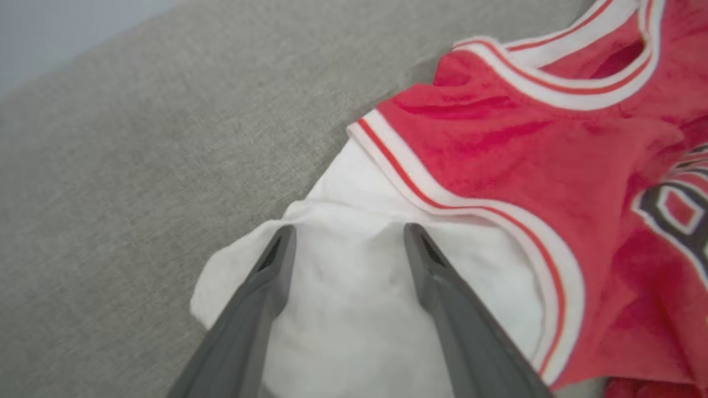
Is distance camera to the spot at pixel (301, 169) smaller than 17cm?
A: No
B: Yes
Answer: B
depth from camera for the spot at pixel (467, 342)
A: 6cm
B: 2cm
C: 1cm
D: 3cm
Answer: A
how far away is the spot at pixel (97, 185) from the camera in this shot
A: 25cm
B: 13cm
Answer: B
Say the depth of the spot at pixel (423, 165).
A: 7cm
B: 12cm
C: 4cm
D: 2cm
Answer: B
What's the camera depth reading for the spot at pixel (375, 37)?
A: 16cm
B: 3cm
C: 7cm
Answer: A
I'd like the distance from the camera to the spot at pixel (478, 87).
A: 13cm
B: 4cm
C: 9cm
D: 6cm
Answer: A
